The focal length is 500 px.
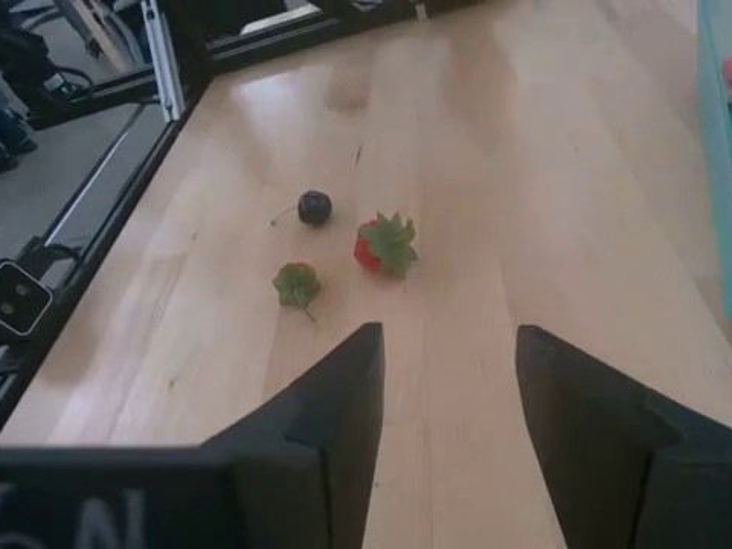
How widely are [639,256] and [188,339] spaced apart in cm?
27.6

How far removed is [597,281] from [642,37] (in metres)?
0.279

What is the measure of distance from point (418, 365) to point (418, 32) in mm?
447

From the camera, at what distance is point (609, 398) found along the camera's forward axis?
6.9 centimetres

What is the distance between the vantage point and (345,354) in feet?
0.296

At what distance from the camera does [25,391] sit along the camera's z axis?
0.361 metres

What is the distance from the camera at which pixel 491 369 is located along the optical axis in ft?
0.783

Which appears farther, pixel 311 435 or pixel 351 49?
pixel 351 49

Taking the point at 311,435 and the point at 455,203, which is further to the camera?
the point at 455,203

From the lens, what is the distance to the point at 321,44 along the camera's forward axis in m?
0.634

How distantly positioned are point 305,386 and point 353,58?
55.8 cm

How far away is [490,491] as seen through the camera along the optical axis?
0.201 m

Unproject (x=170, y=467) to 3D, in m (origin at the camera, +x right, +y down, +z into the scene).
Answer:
(-0.014, 0.014, 0.036)

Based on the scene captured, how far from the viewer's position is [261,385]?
282 mm

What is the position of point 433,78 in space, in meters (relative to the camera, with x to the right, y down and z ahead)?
(0.066, -0.189, 0.472)

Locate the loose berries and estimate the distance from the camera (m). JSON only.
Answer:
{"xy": [382, 247], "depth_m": 0.293}

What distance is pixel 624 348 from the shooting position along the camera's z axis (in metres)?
0.222

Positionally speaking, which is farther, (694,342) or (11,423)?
(11,423)
